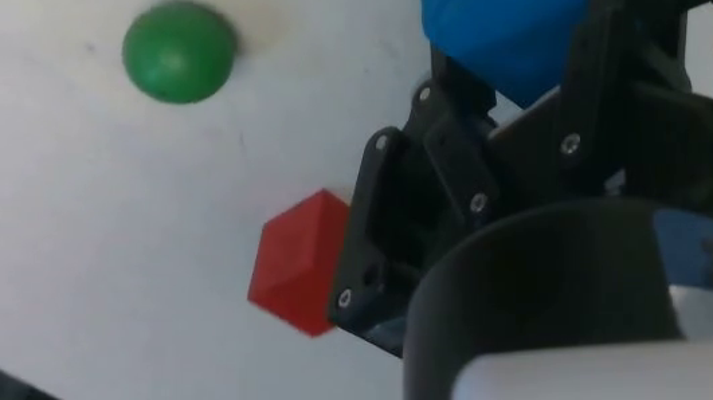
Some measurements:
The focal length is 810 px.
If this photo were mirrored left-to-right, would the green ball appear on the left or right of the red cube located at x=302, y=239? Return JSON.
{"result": "right"}
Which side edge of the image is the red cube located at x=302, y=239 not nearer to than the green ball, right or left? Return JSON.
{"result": "left"}
